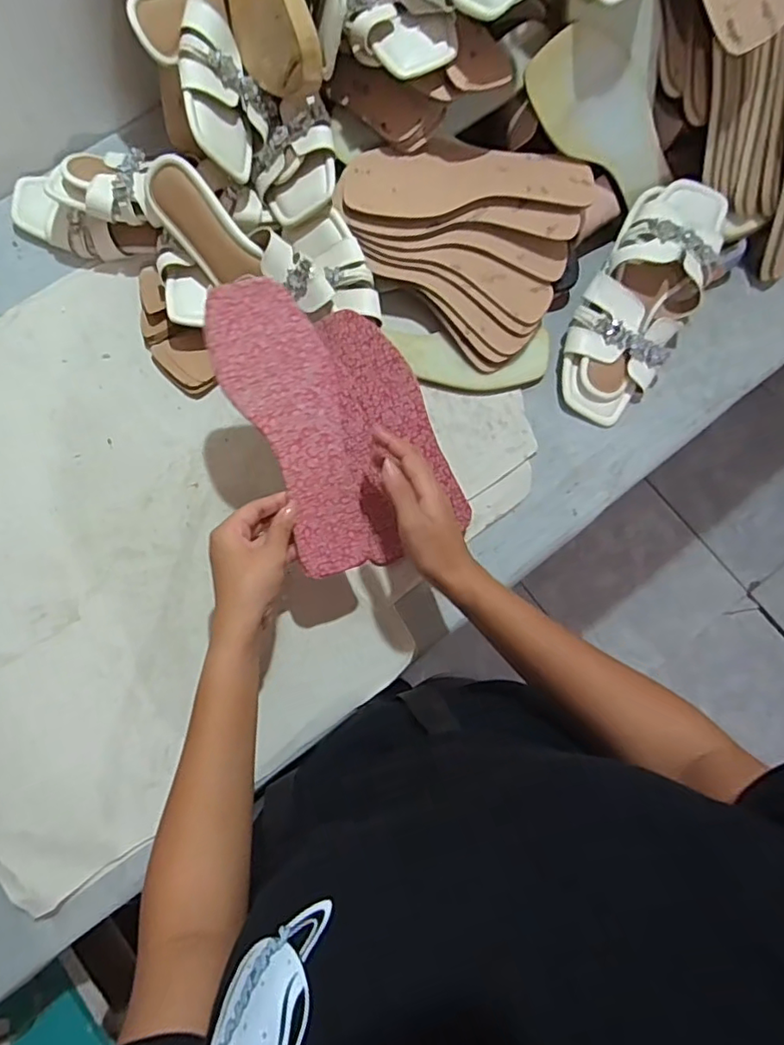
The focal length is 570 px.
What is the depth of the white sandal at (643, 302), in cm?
57.3
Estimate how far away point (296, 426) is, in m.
0.458
